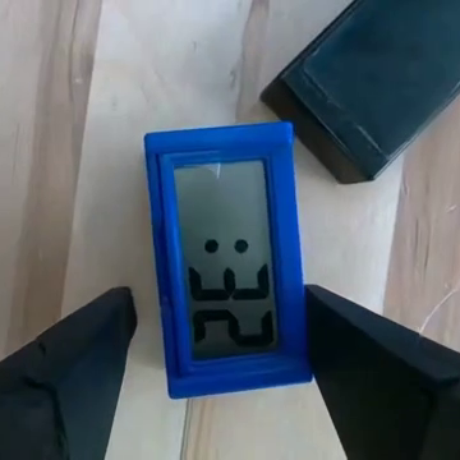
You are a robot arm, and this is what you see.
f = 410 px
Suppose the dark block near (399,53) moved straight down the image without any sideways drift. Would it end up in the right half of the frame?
Yes.
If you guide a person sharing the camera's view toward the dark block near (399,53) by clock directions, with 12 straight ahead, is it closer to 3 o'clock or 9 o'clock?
3 o'clock.
